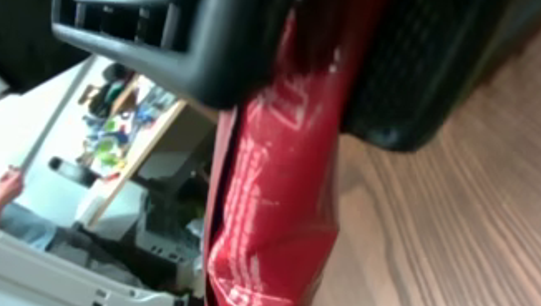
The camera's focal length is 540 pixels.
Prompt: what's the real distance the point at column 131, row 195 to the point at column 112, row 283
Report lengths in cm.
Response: 243.7cm.

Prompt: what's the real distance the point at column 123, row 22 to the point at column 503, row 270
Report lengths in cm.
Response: 39.9cm.

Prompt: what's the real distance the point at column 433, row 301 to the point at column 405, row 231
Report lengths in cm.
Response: 8.7cm.

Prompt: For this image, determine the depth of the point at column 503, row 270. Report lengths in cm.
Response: 40.5cm.

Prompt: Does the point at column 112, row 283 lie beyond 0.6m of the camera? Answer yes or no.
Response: No.

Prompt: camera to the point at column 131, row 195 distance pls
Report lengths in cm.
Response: 275.0cm.

